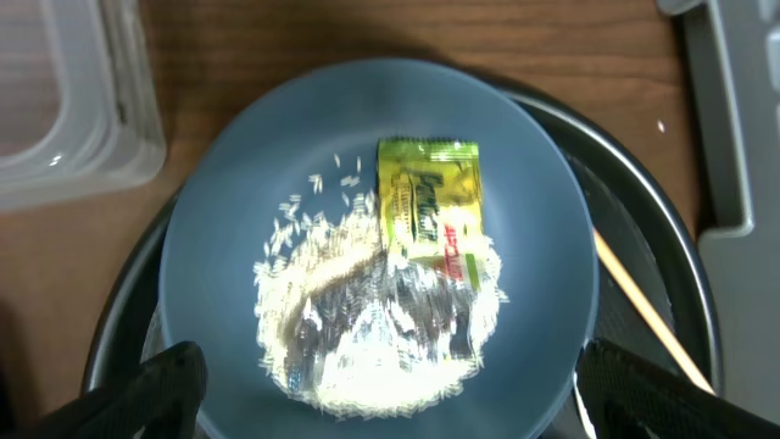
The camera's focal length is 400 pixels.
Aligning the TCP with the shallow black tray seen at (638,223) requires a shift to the right.
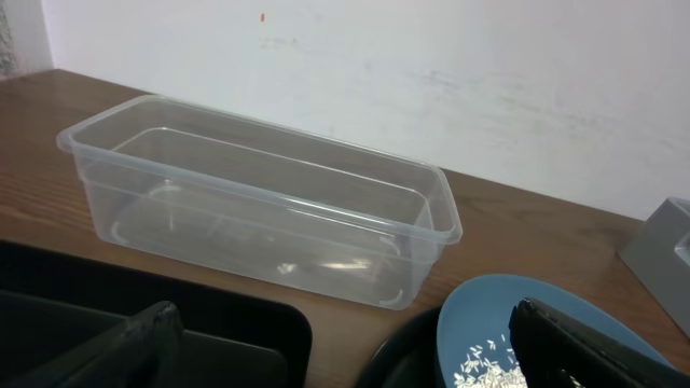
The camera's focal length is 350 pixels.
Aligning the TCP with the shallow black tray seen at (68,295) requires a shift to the left.
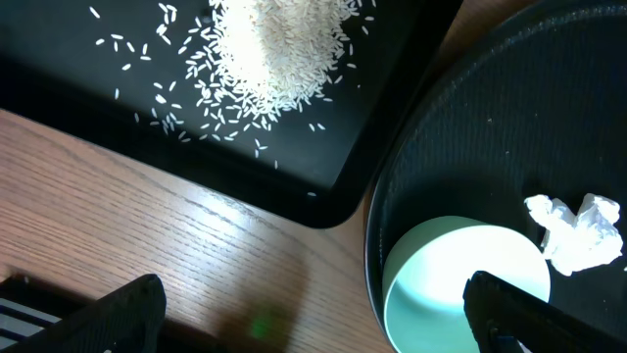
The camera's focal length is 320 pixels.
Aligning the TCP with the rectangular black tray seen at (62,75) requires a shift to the left.
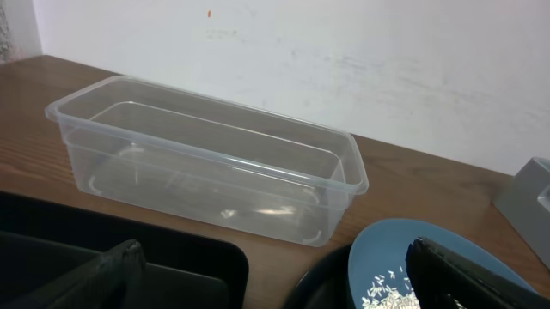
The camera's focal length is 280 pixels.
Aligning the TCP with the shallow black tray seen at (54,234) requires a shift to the left.
